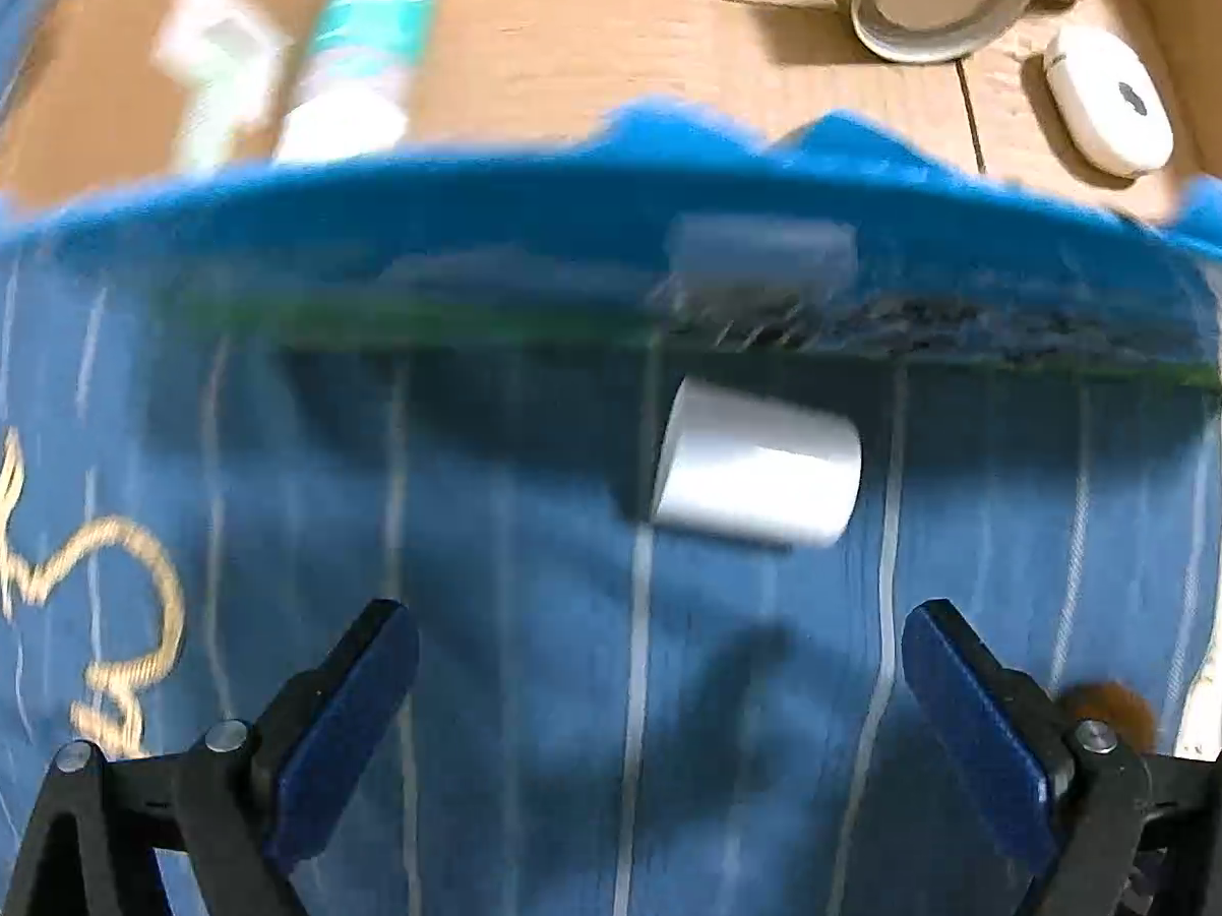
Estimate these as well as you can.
Answer right or left: where is the blue striped cloth located at (501, 651) relative to the white cylinder in the photo? Left
To reach the cardboard box located at (654, 31) in this image, which way should the white cylinder go vertically? Up
With the white case located at (1111, 102) as reference, answer right or left: where is the cardboard box located at (654, 31) in the image? Left
in the image, relative to the white cylinder, is the tube left or right? Left
Toward the blue striped cloth located at (501, 651), does the white case located at (1111, 102) need to move up or down in the image? Down
quick one: in the image, would the tube go down or up to get to the blue striped cloth located at (501, 651)? Down
if the fingers only open to 2 cm, is the white cylinder too wide for them? Yes
